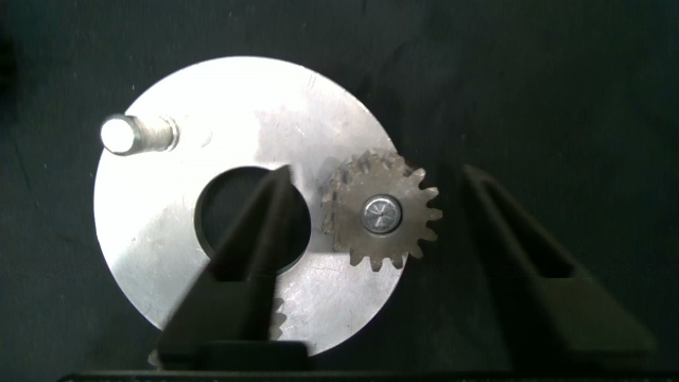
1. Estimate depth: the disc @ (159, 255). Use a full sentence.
From the lens, the disc @ (159, 255) is about 15.3 cm away.
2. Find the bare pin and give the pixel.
(125, 134)
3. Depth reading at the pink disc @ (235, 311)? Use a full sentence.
I don't see any pink disc in this image.
